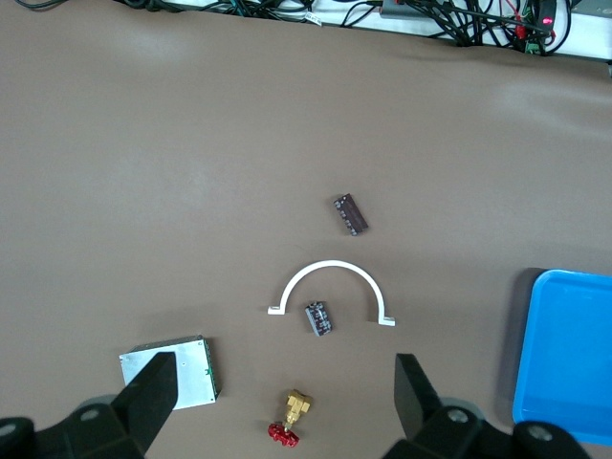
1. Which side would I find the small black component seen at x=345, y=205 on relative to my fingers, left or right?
Measured against the claw, the small black component seen at x=345, y=205 lies right.
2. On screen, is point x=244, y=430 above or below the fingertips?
In the picture, point x=244, y=430 is below the fingertips.
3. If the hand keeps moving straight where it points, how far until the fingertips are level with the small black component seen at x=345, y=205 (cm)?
Looking down the gripper's axis, the fingertips are behind the small black component seen at x=345, y=205 by 41.4 centimetres.
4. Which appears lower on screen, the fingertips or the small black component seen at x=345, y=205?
The fingertips are lower in the photo.
